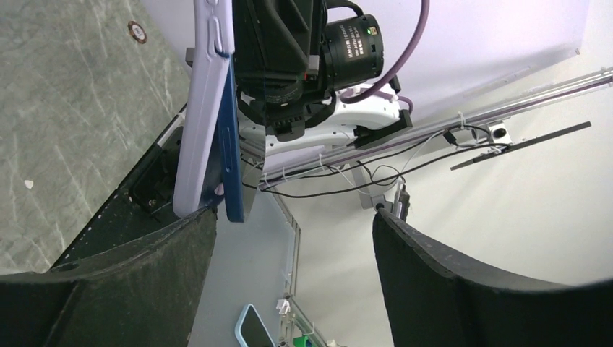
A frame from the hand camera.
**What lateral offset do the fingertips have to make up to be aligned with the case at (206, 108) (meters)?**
left by 0.029

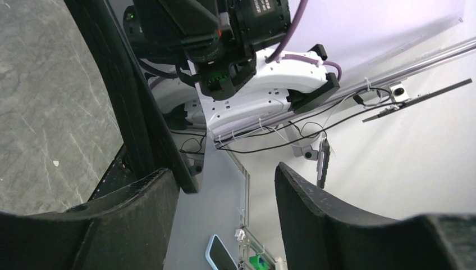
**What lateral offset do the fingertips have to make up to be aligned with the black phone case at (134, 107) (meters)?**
left by 0.039

